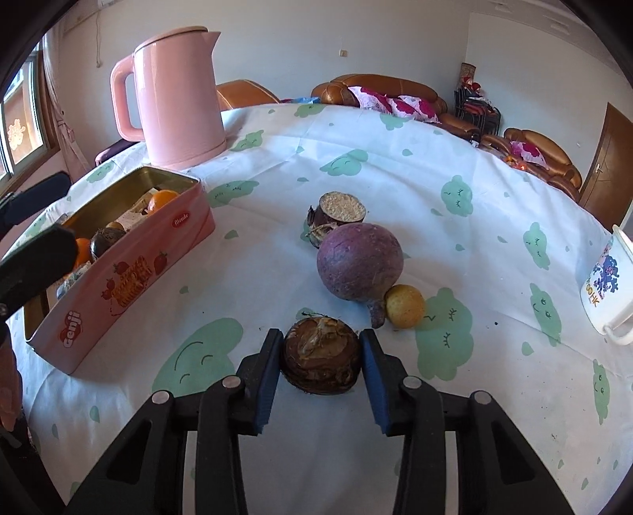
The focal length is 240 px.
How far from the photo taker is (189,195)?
0.530ft

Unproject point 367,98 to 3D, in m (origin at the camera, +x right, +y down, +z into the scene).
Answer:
(0.454, -1.639, 1.831)

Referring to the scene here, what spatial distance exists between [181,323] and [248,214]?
0.118m

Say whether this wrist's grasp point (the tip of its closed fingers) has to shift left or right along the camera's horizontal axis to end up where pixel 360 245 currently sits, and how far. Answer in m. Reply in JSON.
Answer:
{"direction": "right", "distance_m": 0.020}

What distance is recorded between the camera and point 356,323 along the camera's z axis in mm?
143

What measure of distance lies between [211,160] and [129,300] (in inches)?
10.16

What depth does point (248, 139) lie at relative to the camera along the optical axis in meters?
0.346

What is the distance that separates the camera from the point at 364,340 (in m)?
0.104

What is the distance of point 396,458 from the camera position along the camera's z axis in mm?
90

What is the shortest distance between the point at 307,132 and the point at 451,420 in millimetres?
363

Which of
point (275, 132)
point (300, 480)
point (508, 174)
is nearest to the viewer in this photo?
point (300, 480)

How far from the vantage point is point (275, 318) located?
14.4 centimetres

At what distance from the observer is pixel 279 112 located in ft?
1.098

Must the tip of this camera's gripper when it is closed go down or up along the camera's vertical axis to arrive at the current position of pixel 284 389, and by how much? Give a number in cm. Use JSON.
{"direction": "down", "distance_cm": 2.4}

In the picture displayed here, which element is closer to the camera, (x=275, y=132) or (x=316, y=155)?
(x=316, y=155)

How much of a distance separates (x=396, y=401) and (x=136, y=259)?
7.08 inches

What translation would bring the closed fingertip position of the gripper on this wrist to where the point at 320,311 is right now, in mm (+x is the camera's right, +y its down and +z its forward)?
(0, -13, 19)

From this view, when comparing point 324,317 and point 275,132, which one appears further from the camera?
point 275,132

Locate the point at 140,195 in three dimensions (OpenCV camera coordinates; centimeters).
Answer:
(-22.9, -9.9, 23.6)

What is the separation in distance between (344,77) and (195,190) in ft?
9.200

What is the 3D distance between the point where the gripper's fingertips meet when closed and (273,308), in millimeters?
38

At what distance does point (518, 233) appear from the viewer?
8.55 inches

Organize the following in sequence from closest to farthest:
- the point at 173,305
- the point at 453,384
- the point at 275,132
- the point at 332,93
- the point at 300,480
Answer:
1. the point at 300,480
2. the point at 453,384
3. the point at 173,305
4. the point at 275,132
5. the point at 332,93

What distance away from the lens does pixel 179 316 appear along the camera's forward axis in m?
0.140

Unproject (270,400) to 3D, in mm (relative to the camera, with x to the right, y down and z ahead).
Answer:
(-19, 49, 84)

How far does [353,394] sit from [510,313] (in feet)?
0.453

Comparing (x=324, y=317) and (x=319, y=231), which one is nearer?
(x=324, y=317)
